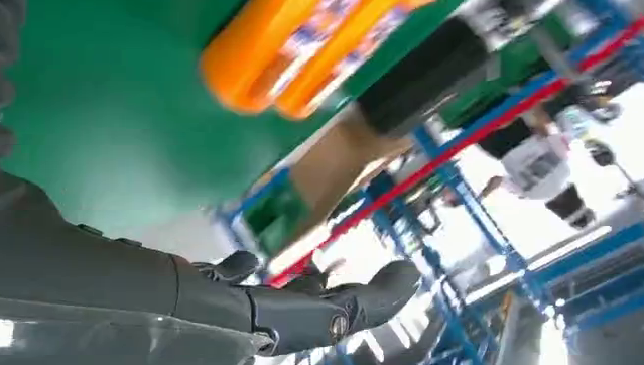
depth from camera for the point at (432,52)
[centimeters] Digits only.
76.8

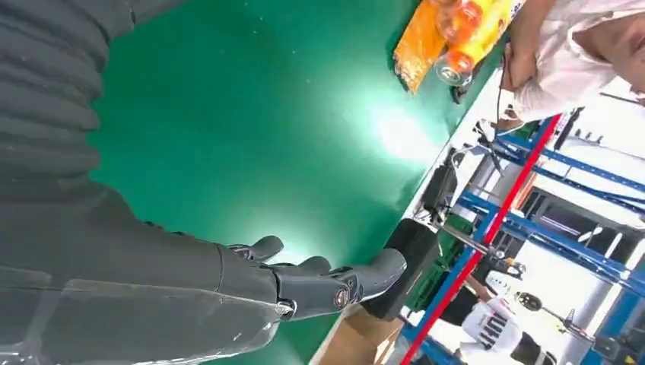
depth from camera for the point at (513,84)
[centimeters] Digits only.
79.9

